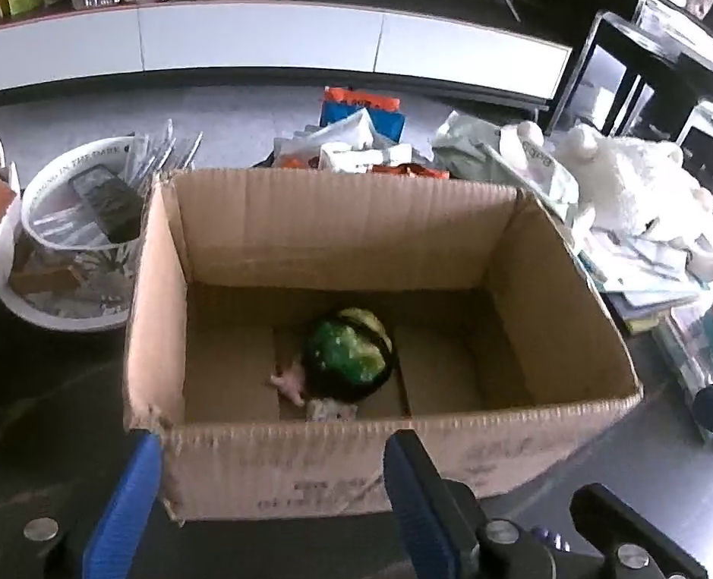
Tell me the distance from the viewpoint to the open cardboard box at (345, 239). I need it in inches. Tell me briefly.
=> Somewhere near 10.7 inches.
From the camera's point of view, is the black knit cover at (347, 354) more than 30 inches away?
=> no
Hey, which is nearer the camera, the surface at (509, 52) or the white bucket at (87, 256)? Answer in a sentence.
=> The white bucket at (87, 256) is closest.
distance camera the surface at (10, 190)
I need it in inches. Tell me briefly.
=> Somewhere near 8.9 inches.
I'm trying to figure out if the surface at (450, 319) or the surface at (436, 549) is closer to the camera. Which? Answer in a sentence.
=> That's the surface at (436, 549).
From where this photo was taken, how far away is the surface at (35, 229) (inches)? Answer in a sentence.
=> I'd estimate 11.5 inches.
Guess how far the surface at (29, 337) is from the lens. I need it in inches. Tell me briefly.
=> 12.1 inches.
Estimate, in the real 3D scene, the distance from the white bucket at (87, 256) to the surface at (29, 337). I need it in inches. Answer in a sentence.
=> They're about 3.8 inches apart.
